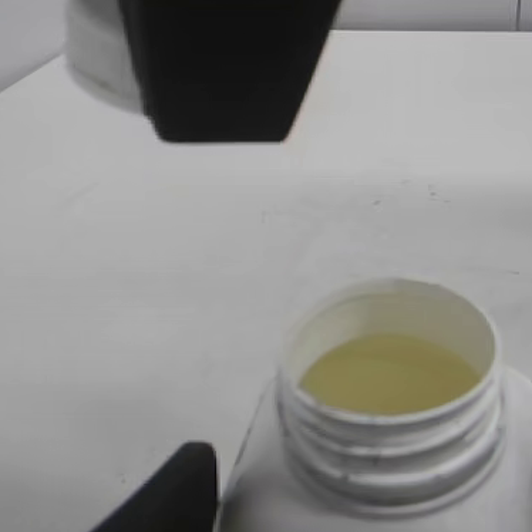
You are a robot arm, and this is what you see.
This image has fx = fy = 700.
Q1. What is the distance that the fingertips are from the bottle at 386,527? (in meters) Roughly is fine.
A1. 0.02 m in a straight line.

